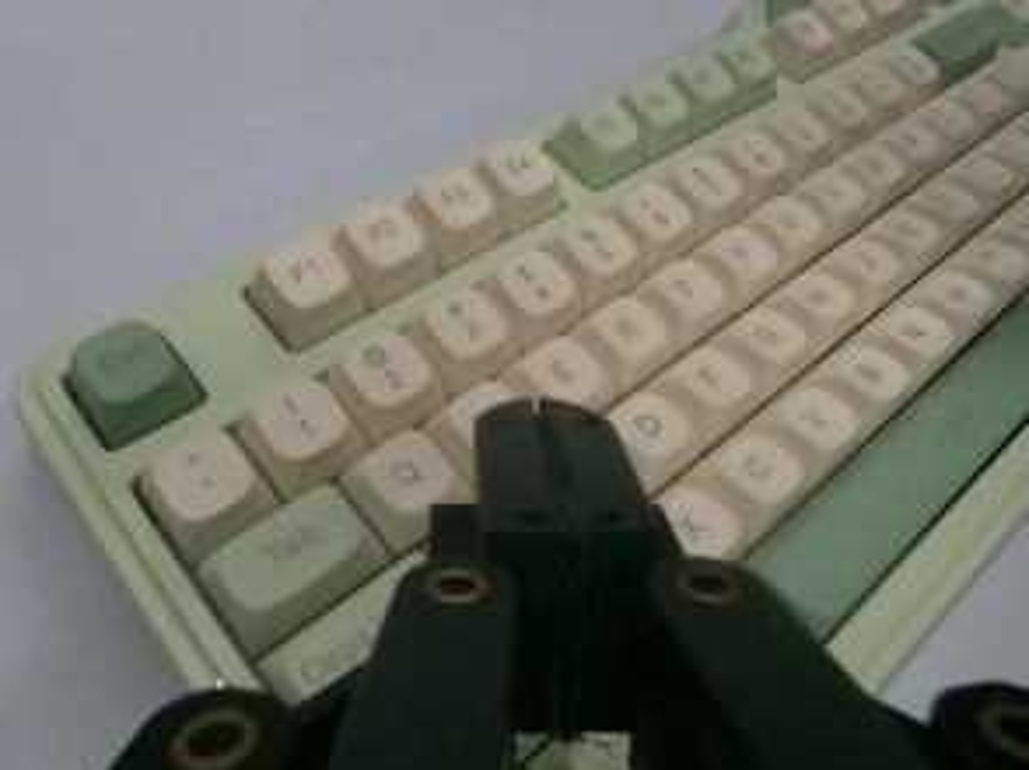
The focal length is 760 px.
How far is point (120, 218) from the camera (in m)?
0.210
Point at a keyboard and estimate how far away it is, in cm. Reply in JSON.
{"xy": [750, 257], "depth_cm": 17.1}
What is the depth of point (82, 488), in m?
0.131
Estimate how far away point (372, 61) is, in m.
0.263
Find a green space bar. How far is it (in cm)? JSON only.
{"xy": [855, 526], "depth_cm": 13.7}
